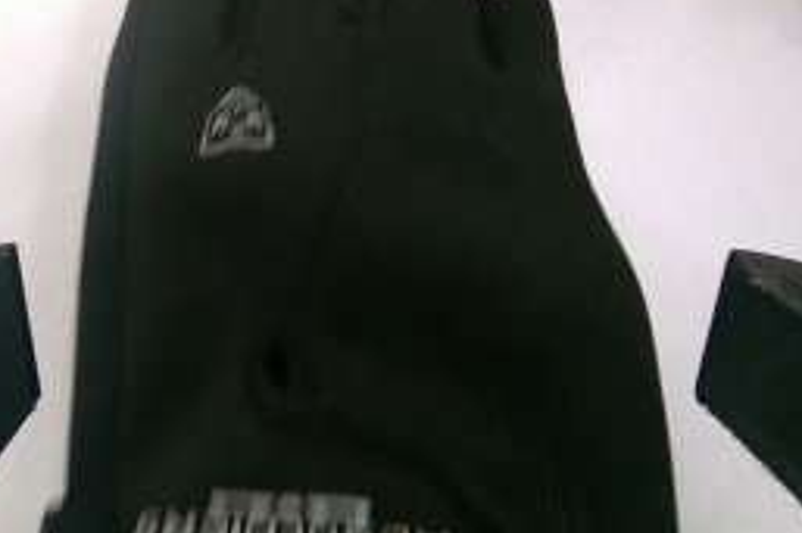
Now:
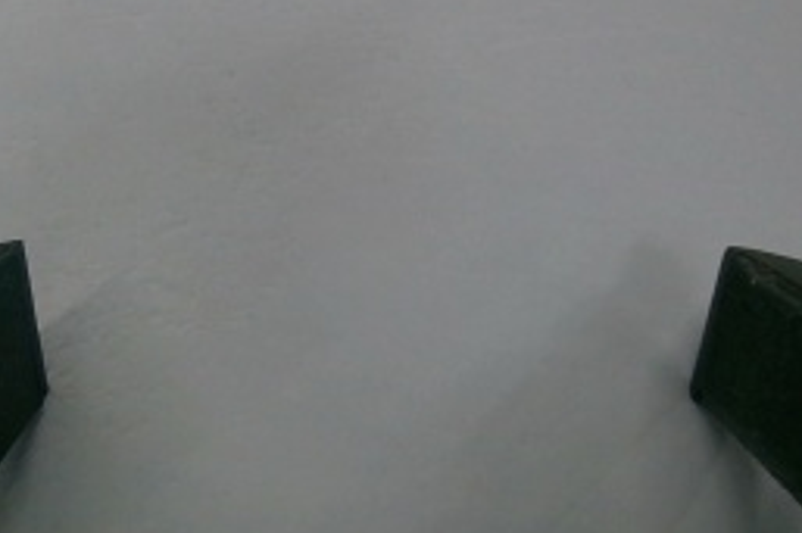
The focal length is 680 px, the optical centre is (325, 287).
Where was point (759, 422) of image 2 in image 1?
on the gripper
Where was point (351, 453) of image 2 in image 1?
out of view
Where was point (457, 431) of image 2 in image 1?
out of view
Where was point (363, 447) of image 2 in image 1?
out of view
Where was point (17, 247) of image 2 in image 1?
on the gripper
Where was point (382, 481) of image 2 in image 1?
out of view
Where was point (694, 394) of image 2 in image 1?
on the gripper
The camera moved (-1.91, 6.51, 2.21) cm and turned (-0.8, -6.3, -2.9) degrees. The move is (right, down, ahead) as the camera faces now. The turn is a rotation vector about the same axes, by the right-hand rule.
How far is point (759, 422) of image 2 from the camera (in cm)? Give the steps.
Match in image 1: it moves with the camera, so can't triangulate
Depth by eye ≈ 7.6 cm
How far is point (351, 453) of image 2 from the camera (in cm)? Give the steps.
Match in image 1: out of view, so can't triangulate
Depth by eye ≈ 9.3 cm
